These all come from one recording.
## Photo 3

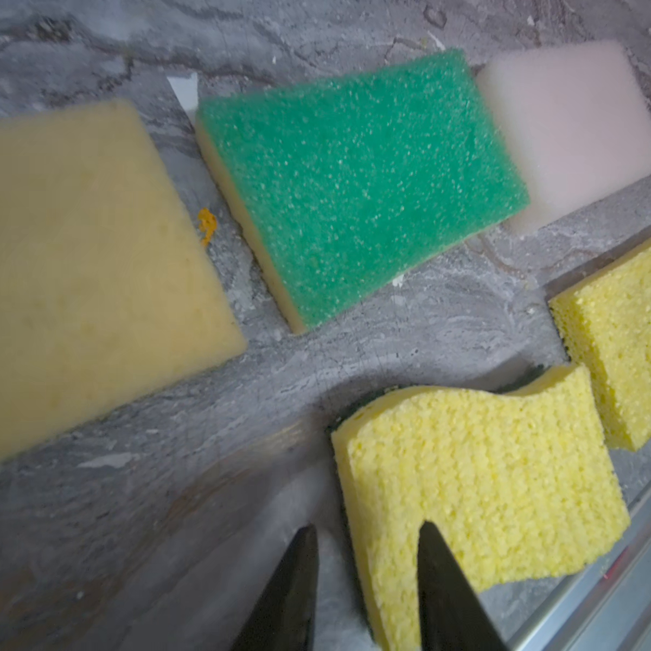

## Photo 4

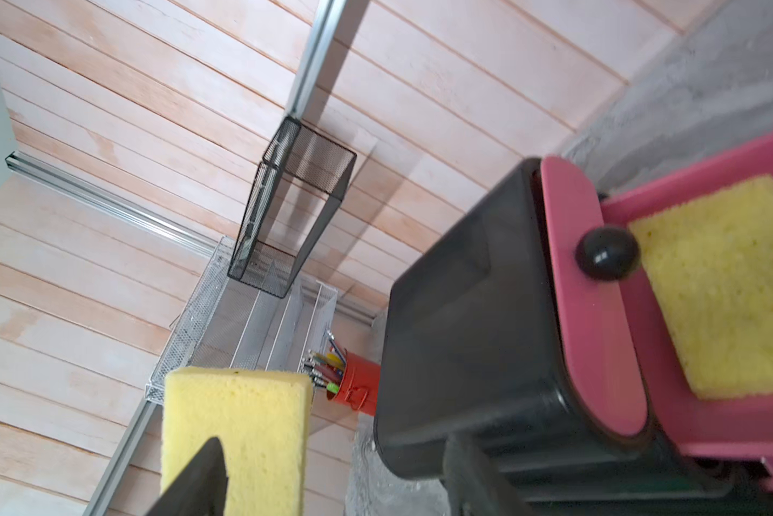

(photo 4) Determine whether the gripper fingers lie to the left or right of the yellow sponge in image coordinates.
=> right
